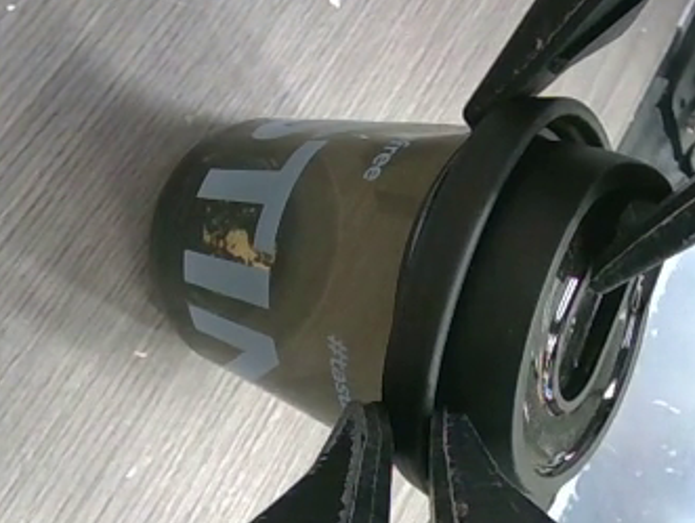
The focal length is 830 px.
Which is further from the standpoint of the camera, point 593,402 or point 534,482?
point 593,402

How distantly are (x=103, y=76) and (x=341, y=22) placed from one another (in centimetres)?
8.1

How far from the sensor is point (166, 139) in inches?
8.27

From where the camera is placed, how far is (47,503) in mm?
202

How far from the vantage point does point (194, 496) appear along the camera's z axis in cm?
23.8

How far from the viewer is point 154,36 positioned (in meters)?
0.202

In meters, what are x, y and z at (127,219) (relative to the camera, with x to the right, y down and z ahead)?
(-0.052, -0.010, 0.205)

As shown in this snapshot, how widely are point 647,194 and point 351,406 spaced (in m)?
0.070

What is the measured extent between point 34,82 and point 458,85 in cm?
15.9

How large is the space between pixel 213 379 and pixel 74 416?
0.141ft

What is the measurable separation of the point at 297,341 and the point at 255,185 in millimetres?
35

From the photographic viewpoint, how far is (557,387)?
0.155 meters

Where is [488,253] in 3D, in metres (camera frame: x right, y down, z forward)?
(0.024, -0.001, 0.138)

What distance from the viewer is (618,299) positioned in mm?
169

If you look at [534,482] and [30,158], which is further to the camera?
[30,158]

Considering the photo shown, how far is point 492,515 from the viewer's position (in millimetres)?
89

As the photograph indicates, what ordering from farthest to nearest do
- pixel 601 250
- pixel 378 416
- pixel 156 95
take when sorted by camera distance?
1. pixel 156 95
2. pixel 601 250
3. pixel 378 416

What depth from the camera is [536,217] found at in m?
0.138

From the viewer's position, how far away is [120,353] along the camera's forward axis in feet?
0.691

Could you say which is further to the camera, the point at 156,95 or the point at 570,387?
the point at 156,95

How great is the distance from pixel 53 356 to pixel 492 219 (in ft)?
0.369

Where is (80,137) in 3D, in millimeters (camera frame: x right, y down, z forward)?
(-59, -27, 193)

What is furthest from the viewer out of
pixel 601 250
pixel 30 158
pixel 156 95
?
pixel 156 95
